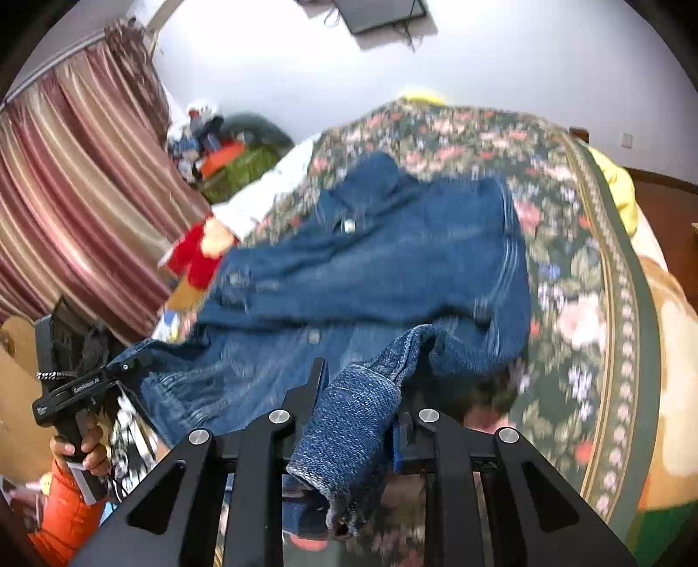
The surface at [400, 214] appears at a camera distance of 0.34m.
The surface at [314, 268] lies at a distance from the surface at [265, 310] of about 0.10m.
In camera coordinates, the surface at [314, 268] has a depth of 0.41m.
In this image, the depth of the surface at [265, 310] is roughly 0.39m.
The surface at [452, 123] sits 0.55m from the camera.
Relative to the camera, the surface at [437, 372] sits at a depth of 0.14m.
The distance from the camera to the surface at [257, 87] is 1.27m.
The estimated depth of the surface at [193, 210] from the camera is 1.59m.
